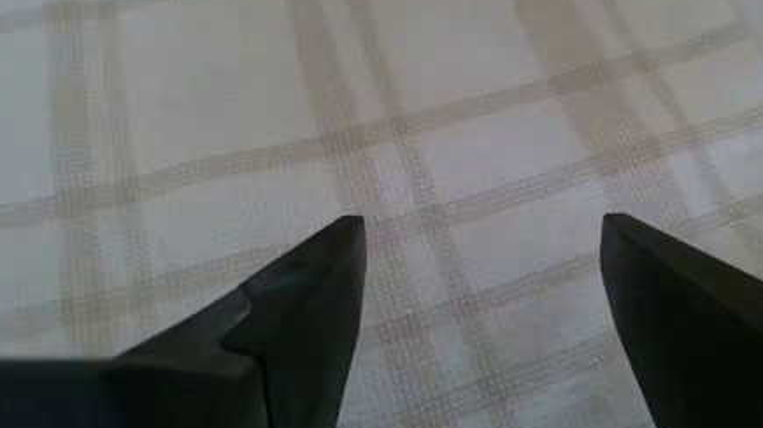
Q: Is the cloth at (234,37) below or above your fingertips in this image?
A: above
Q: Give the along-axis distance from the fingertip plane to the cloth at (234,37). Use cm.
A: 6.3 cm
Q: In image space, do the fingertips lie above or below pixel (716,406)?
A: above
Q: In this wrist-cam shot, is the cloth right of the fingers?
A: no
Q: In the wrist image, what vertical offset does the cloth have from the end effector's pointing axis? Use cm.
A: 3.1 cm up
